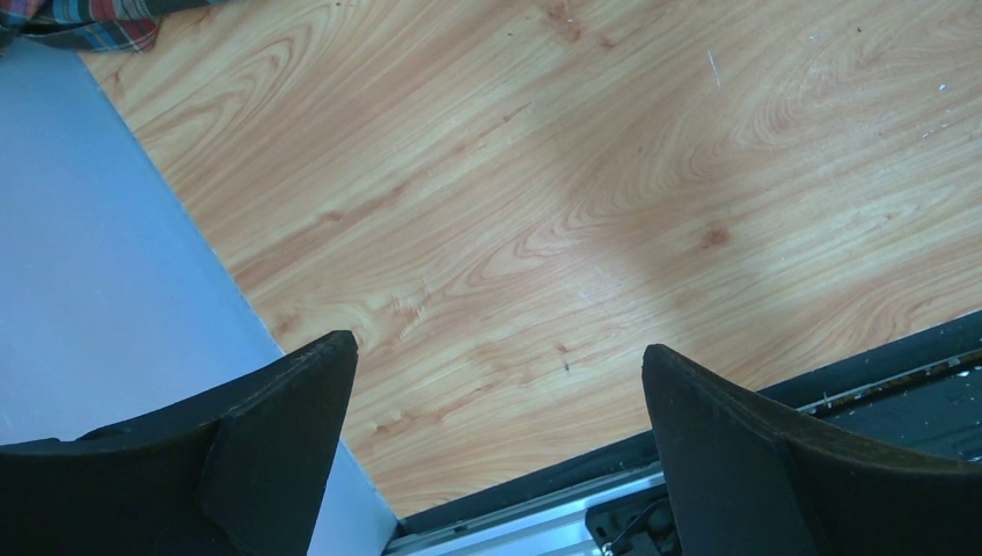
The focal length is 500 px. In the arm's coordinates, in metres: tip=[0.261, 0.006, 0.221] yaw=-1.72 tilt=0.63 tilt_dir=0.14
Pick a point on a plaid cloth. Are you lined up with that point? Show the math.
Plaid cloth: pixel (96, 26)
Where the gripper would land if it went straight down: (565, 230)
Gap right in the picture ≈ -0.325 m
Gap up in the picture ≈ 0.133 m
Picture right, in the arm's axes = (cos(yaw), sin(yaw)) = (cos(-1.72), sin(-1.72)) = (-0.149, -0.989)
Picture up, in the arm's axes = (-sin(yaw), cos(yaw)) = (0.989, -0.149)
Move = gap right × picture right + gap up × picture up = -0.325 × (-0.149, -0.989) + 0.133 × (0.989, -0.149) = (0.180, 0.302) m
Goal = tip + move = (0.261, 0.006) + (0.180, 0.302) = (0.441, 0.308) m
Length of the move = √(0.180² + 0.302²) = 0.352 m
Lined up (within 0.02 m)? 0.352 ≥ 0.02, so no
